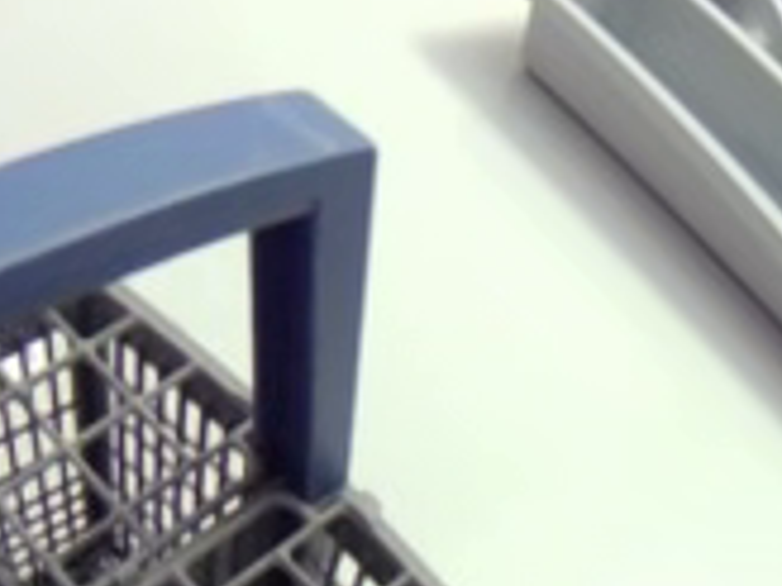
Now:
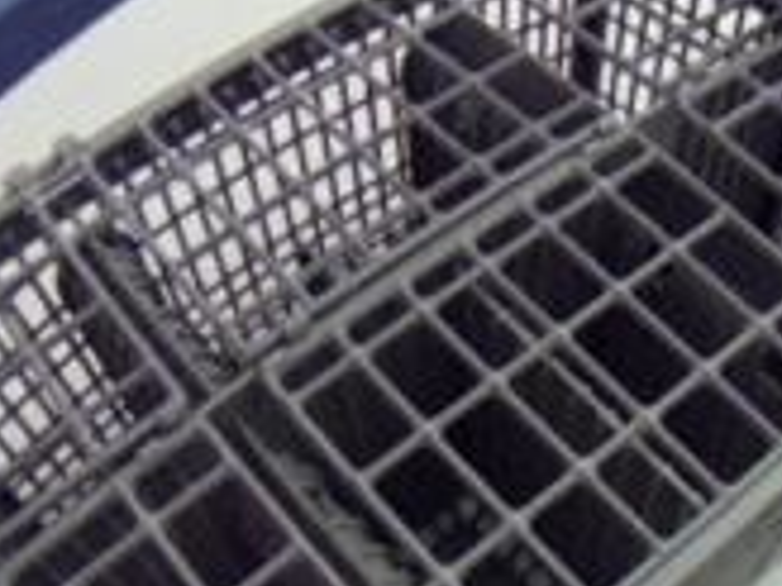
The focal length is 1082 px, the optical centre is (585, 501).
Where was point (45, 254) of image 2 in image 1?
out of view
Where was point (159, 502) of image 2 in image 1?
out of view
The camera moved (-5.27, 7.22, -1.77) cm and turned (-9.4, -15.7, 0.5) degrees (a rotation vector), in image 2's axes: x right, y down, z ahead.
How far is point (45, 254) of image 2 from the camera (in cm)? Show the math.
Match in image 1: out of view, so can't triangulate
Depth ≈ 18.6 cm
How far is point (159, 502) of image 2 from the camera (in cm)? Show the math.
Match in image 1: out of view, so can't triangulate
Depth ≈ 16.7 cm
